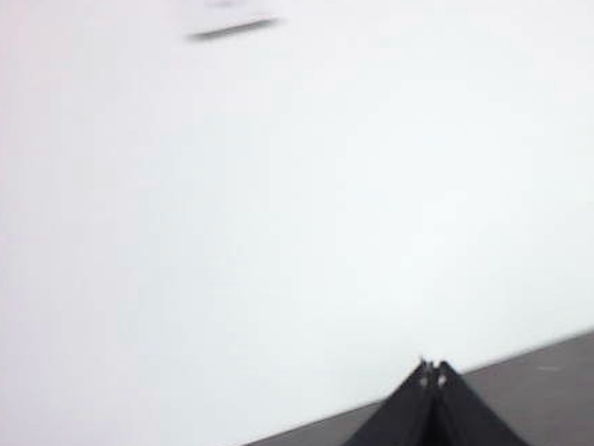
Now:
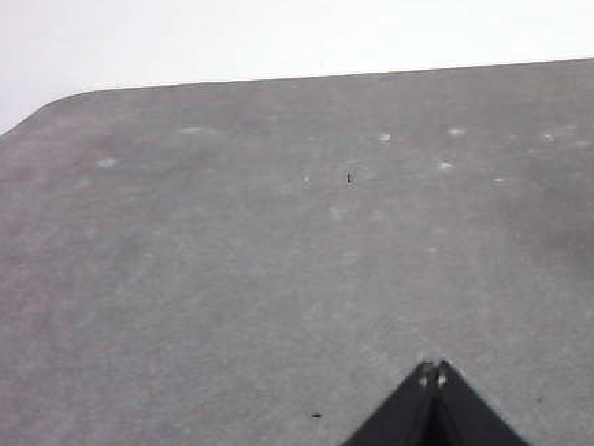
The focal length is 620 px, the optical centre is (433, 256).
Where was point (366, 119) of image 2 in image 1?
out of view
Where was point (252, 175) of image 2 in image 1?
out of view
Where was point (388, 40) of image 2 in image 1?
[321, 396]
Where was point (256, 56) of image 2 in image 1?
[205, 441]
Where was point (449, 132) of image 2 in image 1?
out of view
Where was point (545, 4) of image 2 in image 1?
[449, 337]
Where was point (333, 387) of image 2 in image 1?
out of view
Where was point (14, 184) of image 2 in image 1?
out of view
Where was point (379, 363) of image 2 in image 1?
out of view
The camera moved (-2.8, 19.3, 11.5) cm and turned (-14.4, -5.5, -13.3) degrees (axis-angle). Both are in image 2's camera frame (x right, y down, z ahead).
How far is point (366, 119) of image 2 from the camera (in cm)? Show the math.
Match in image 1: out of view, so can't triangulate
Depth: about 59.8 cm
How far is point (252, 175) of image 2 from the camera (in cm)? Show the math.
Match in image 1: out of view, so can't triangulate
Depth: about 50.3 cm
